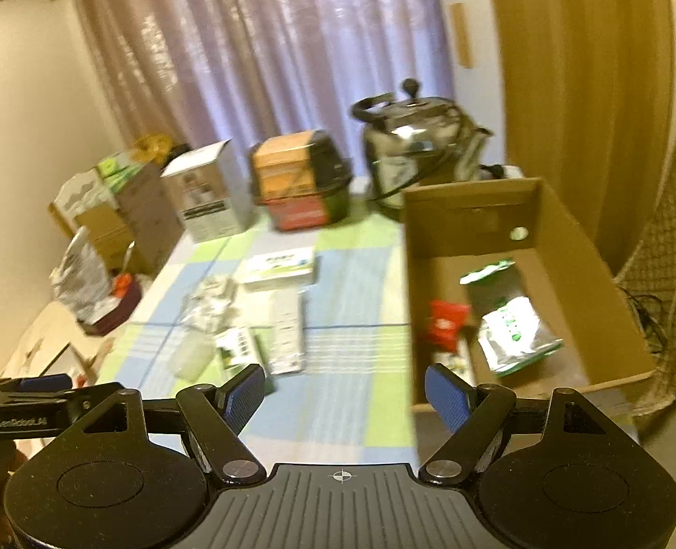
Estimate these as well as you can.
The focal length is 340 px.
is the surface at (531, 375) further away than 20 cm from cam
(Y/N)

Y

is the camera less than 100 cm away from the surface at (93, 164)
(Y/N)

N

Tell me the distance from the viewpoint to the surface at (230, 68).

around 134.8 cm

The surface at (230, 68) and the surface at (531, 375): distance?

around 162.8 cm

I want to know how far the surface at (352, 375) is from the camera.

around 41.7 cm

